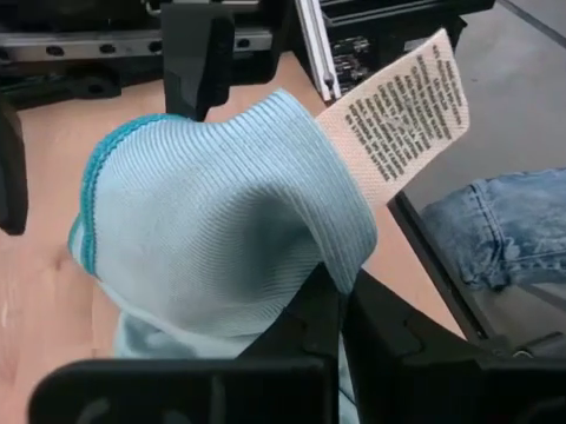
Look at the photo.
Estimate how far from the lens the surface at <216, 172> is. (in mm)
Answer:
98 mm
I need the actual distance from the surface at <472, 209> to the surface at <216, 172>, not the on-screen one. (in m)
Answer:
0.480 m
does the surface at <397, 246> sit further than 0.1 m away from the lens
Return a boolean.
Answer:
true
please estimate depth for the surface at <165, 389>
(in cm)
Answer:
3.6 cm
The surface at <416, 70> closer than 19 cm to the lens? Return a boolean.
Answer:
true
